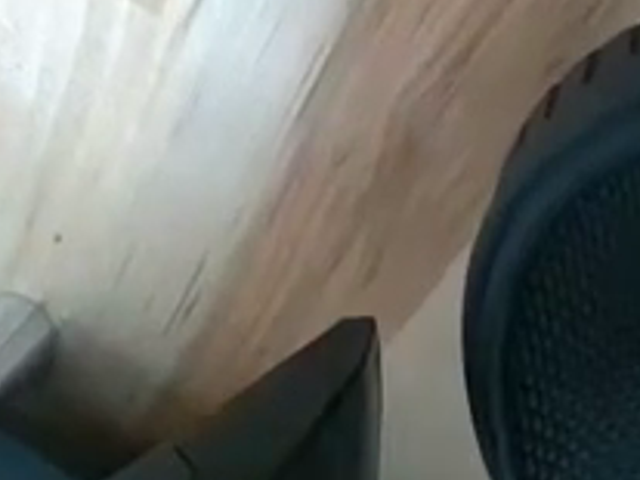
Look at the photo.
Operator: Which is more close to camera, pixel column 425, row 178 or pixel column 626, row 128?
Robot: Pixel column 626, row 128.
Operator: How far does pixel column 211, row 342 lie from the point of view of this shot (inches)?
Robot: 5.9 inches.
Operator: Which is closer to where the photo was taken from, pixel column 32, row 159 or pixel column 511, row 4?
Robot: Pixel column 511, row 4.
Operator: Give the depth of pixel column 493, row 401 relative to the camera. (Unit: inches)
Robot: 4.4 inches.
